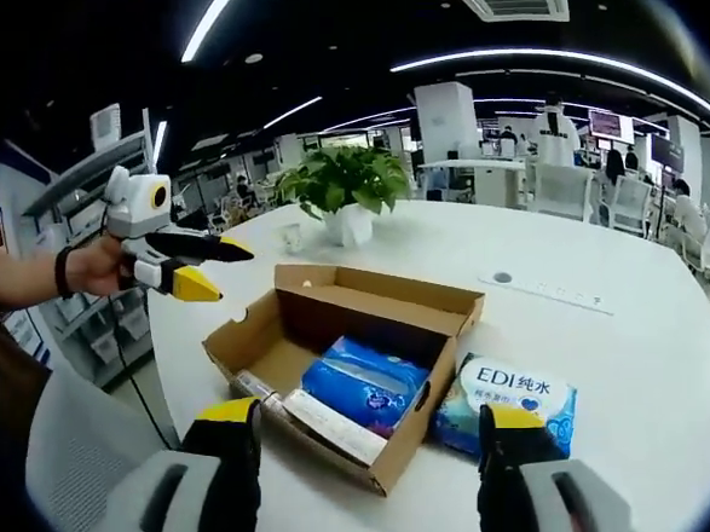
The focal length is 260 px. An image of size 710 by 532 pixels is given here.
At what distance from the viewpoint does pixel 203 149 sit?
4.978 metres

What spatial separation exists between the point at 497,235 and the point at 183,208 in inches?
240.16

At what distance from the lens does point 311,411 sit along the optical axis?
209 mm

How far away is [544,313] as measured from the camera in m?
0.333

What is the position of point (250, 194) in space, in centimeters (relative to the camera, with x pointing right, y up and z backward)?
(-236.5, 165.8, -530.4)

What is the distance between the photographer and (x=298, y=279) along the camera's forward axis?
445 mm

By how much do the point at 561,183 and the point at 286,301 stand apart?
2.074 metres

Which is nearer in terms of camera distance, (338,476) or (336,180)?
(338,476)

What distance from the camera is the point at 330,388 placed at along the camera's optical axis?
0.783 feet

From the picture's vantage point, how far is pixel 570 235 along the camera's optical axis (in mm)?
582

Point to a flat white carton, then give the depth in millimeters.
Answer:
(334, 423), 193 millimeters

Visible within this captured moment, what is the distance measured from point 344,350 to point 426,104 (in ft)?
18.784

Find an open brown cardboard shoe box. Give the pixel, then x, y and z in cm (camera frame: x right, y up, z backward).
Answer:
[334, 306], at (-2.7, -5.2, -32.6)

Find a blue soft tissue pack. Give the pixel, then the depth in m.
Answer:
(364, 385), 0.231 m

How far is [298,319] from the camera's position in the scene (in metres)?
0.389

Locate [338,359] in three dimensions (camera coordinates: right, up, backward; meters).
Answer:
(-0.020, -0.107, -0.277)

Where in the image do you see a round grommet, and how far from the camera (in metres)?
(501, 276), 0.462 metres

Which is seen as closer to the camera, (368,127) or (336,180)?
(336,180)

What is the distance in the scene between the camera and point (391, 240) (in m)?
0.750

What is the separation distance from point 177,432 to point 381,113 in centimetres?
669.4

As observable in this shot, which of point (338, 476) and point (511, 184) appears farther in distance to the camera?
point (511, 184)

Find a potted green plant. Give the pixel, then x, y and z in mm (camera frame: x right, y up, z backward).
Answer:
[340, 185], at (-40, 214, -656)
